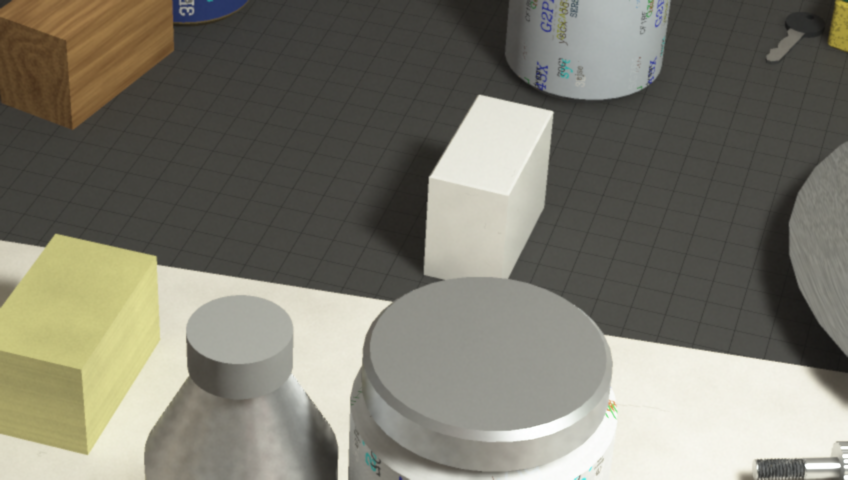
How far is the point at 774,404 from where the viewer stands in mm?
791

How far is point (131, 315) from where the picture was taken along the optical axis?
0.766 m

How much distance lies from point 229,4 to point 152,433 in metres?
0.424

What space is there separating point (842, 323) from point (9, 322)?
31.8cm

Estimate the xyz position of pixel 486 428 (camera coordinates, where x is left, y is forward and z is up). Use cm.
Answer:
(-1.7, 55.2, -5.1)

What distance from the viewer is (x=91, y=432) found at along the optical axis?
750 mm

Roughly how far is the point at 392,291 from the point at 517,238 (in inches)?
2.21

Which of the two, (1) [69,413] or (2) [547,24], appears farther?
(2) [547,24]

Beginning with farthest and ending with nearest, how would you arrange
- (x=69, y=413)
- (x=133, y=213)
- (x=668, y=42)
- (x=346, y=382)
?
(x=668, y=42), (x=133, y=213), (x=346, y=382), (x=69, y=413)

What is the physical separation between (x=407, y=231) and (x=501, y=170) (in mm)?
67

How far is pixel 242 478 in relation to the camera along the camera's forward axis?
578 millimetres

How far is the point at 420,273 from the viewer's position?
2.776 feet

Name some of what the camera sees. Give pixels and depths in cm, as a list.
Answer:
- box (487, 190): 80.9 cm
- key (796, 33): 100.5 cm

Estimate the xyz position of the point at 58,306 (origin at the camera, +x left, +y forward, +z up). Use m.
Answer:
(0.134, 0.754, -0.024)

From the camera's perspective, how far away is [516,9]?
0.942 metres

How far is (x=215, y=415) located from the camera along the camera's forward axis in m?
0.576

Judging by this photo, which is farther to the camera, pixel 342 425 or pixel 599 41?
pixel 599 41

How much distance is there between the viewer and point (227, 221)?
0.868m
